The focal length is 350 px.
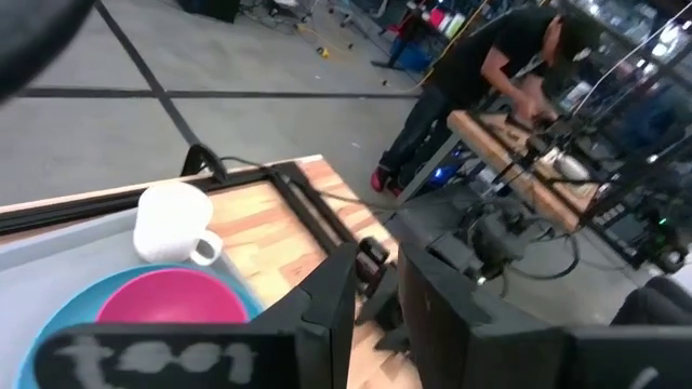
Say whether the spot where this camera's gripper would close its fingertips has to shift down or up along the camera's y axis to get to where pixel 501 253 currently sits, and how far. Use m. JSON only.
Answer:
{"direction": "down", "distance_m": 0.046}

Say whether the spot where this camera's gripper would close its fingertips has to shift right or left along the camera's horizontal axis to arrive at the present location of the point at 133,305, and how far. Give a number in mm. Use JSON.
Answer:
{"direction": "left", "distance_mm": 246}

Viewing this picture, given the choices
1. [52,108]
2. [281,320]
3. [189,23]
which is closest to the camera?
[281,320]

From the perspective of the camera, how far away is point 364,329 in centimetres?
59.8

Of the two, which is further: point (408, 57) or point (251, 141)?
point (408, 57)

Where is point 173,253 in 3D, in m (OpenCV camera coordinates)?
(-0.233, 0.074, 0.462)

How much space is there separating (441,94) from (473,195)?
103.7 centimetres

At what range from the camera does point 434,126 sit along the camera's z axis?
2065mm

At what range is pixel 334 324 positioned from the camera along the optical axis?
0.198 feet

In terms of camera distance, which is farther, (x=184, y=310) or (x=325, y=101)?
(x=325, y=101)

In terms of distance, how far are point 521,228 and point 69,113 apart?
78.57 inches

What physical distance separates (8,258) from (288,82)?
2.738m

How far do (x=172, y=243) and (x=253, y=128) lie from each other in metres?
1.944

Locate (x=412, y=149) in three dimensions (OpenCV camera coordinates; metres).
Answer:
(0.395, -0.299, 2.179)

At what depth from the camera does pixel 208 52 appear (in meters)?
2.631

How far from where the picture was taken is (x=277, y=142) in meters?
2.300

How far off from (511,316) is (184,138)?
208.6cm

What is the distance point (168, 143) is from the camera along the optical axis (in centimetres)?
181.4

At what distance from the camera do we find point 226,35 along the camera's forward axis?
296.7 cm

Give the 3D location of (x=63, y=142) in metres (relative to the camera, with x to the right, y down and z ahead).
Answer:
(-1.249, -0.243, 1.512)

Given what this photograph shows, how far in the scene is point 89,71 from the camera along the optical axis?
188.2cm

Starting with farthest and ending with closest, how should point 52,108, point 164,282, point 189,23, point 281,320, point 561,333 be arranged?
1. point 189,23
2. point 52,108
3. point 164,282
4. point 281,320
5. point 561,333

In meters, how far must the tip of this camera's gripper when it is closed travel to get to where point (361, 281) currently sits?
0.359

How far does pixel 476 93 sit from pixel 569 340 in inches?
78.89

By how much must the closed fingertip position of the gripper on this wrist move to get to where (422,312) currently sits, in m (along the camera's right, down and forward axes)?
(0.007, 0.008, -0.029)

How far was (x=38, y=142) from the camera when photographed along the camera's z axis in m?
1.454
